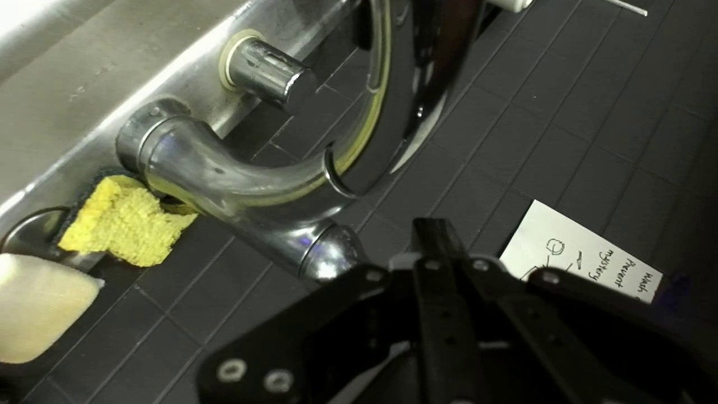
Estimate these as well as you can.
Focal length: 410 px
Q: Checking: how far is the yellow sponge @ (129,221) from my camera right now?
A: 307 mm.
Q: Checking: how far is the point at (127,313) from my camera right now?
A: 377 mm.
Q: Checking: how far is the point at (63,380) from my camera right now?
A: 355 mm.
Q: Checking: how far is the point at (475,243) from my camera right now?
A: 395 mm.
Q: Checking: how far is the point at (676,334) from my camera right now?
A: 96 mm.
